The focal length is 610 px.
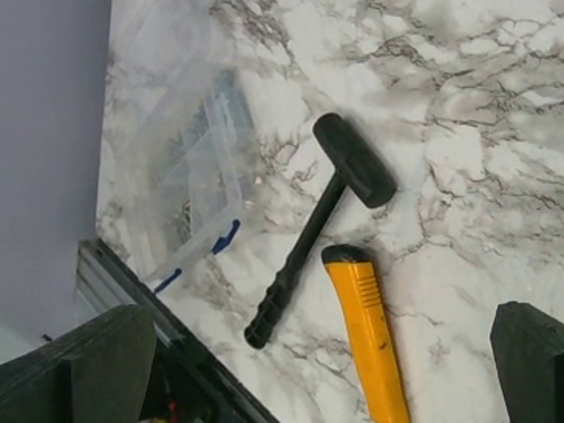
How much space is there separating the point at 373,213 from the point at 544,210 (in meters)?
0.124

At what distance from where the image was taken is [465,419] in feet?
1.112

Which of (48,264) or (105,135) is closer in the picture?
(105,135)

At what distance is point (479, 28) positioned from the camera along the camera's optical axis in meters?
0.323

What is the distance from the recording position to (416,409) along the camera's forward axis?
14.59 inches

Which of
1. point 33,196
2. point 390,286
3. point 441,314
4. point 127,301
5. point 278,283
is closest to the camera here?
point 441,314

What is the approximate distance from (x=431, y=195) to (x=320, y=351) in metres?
0.158

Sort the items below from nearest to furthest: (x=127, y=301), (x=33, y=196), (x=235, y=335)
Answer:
(x=235, y=335) → (x=127, y=301) → (x=33, y=196)

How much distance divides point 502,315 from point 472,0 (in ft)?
0.790

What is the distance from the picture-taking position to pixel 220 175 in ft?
1.572

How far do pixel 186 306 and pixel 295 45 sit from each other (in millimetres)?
294

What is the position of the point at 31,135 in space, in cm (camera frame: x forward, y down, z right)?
(77.6, -9.2, -30.3)

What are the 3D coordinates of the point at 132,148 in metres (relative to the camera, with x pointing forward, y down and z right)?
(0.694, -0.068, -0.164)

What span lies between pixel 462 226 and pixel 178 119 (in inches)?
12.77

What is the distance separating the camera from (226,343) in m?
0.560

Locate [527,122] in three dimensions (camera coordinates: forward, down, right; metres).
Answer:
(0.301, -0.046, 0.126)

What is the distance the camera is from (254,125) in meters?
0.504

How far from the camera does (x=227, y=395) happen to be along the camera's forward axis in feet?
1.856

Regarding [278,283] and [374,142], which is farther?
[278,283]

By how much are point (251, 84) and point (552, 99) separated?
27.3cm

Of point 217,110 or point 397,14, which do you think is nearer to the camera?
point 397,14

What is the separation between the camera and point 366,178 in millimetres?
370

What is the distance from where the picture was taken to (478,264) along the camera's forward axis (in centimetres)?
32.9
